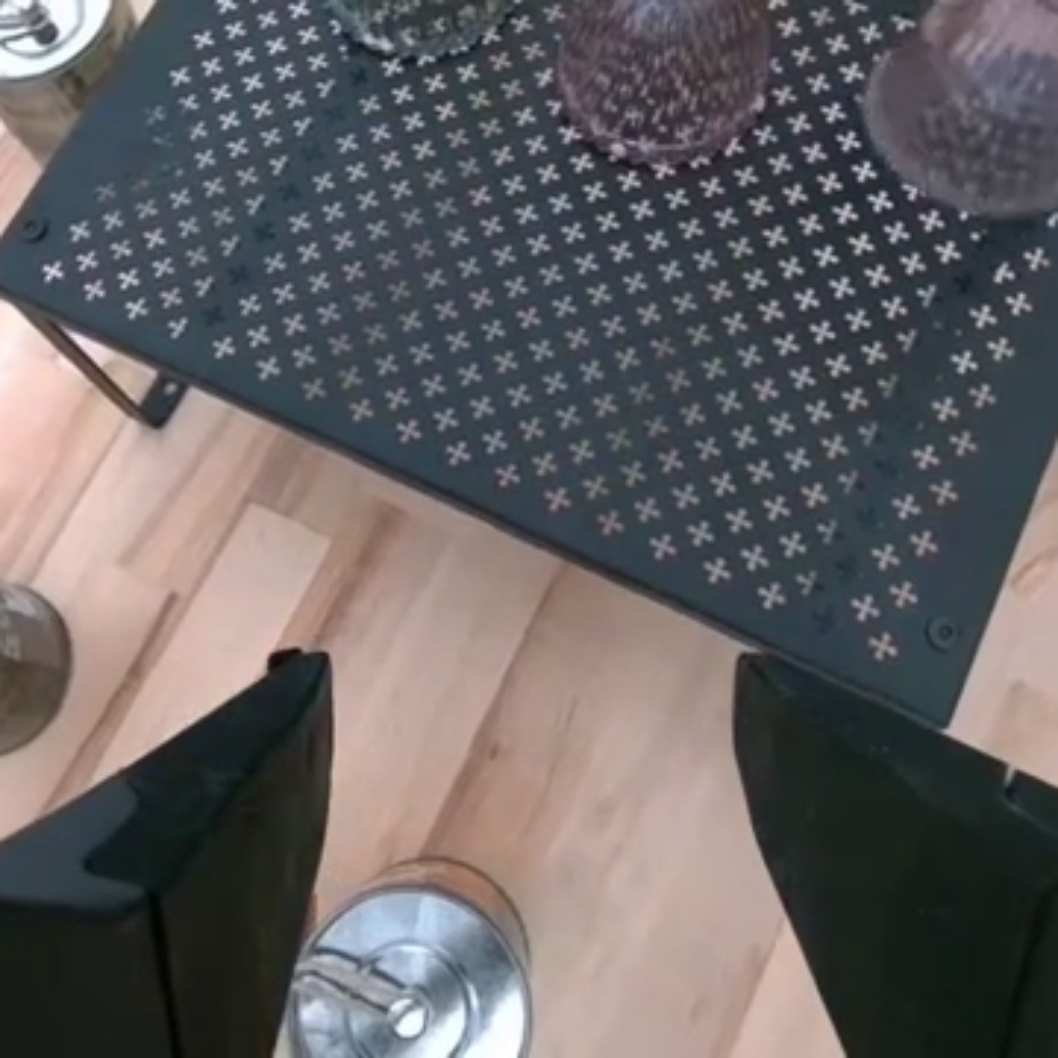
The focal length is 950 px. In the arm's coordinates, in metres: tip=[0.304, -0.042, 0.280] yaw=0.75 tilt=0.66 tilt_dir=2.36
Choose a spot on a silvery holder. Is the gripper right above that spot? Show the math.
Silvery holder: pixel (401, 971)
Spot straight below the gripper: (506, 806)
Offset right in the picture ≈ -0.034 m
Offset up in the picture ≈ -0.051 m
Picture right, in the arm's axes = (cos(yaw), sin(yaw)) = (cos(0.75), sin(0.75)) = (0.732, 0.682)
Picture up, in the arm's axes = (-sin(yaw), cos(yaw)) = (-0.682, 0.732)
Move = offset right · picture right + offset up · picture up = -0.034 · (0.732, 0.682) + (-0.051) · (-0.682, 0.732) = (0.010, -0.061) m
Target = tip + move = (0.304, -0.042) + (0.010, -0.061) = (0.314, -0.103) m
Distance to move = √(0.010² + (-0.061)²) = 0.062 m
Lined up (within 0.02 m)? 0.062 ≥ 0.02, so no
